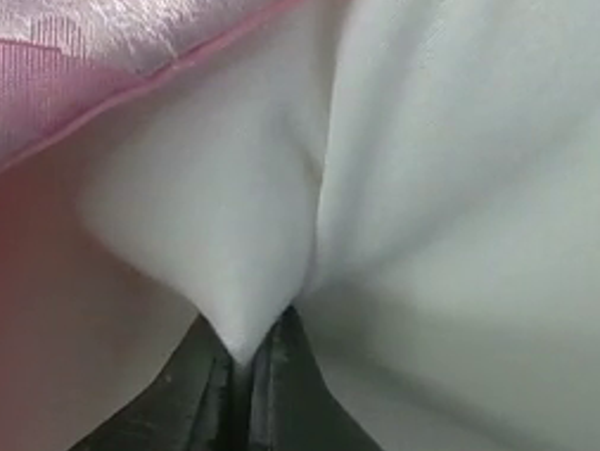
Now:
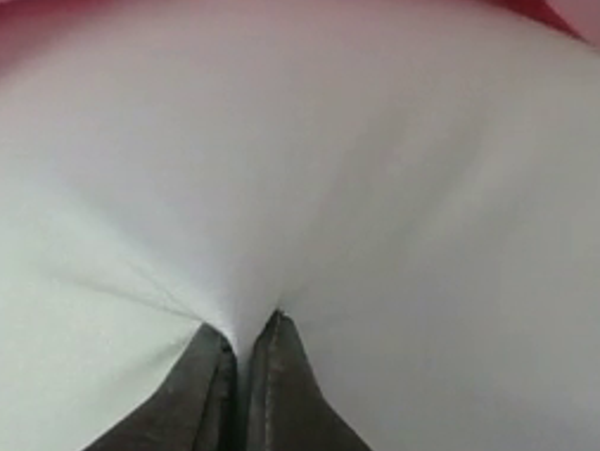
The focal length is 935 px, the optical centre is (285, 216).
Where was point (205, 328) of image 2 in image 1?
moved
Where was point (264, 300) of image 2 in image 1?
moved
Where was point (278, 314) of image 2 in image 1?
moved
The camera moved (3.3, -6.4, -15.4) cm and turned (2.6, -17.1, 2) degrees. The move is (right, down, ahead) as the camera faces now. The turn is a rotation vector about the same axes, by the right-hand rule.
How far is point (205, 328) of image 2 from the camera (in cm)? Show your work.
Match in image 1: it moved, so can't triangulate
Depth by eye ~ 13.2 cm
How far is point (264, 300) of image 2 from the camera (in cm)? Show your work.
Match in image 1: it moved, so can't triangulate
Depth by eye ~ 13.9 cm
